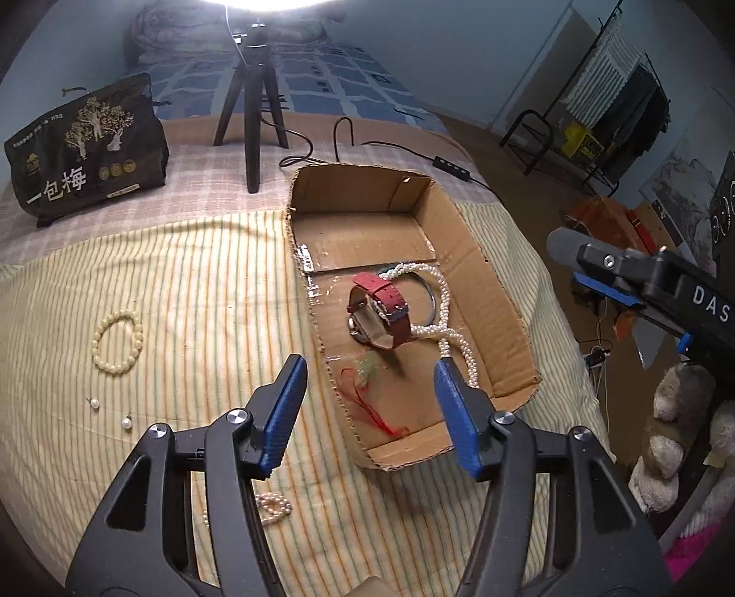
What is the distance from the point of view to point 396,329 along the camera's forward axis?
0.20 m

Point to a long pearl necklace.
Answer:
(444, 305)

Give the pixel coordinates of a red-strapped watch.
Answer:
[381, 312]

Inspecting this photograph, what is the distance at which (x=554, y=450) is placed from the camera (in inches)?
2.43

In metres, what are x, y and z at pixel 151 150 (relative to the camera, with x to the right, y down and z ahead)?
(-0.241, -0.156, 0.217)

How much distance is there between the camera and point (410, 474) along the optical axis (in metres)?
0.19

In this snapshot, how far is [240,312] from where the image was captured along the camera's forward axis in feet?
0.73

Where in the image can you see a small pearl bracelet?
[274,505]

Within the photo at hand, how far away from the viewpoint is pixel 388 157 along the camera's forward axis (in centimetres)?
41.9

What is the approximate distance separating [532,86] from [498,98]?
325 millimetres

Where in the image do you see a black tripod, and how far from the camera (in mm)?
(253,115), 253 mm

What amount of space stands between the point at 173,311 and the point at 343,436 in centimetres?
17.5

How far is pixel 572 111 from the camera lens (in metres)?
1.19

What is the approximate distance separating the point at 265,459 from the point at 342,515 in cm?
15.7

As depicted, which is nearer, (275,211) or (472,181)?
(275,211)

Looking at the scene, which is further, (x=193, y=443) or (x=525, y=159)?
(x=525, y=159)

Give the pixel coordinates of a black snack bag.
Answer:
(87, 147)

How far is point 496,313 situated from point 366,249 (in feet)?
0.48

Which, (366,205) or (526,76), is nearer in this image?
(366,205)

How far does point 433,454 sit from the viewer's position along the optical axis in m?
0.15

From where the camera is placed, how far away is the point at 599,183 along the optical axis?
2.16m

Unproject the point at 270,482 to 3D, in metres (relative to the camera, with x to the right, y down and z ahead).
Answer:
(-0.071, 0.140, 0.162)

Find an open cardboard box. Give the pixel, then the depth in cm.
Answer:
(460, 221), 28.2 cm
